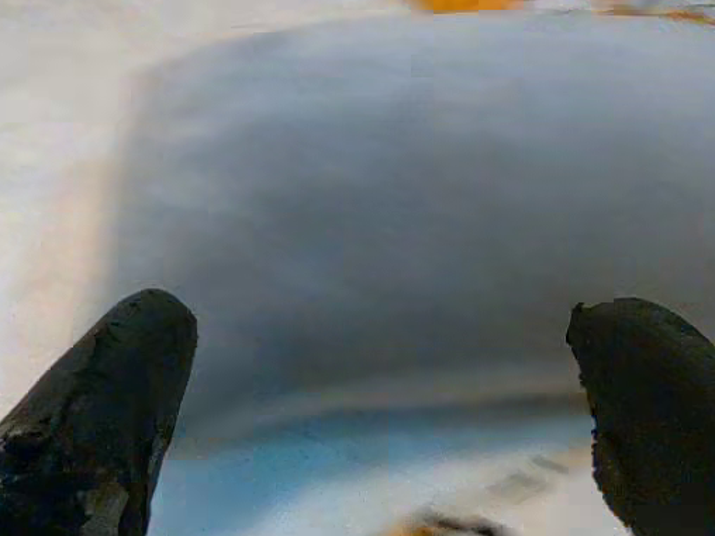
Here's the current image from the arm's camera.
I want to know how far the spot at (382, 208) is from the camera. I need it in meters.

0.182 m

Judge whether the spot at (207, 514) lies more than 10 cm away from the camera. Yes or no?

yes

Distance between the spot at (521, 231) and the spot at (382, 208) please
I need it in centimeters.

4.7 cm

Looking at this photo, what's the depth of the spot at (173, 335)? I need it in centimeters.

9.0 cm

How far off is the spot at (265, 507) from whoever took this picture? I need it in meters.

0.239 m

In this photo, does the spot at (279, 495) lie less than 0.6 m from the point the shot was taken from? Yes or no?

yes

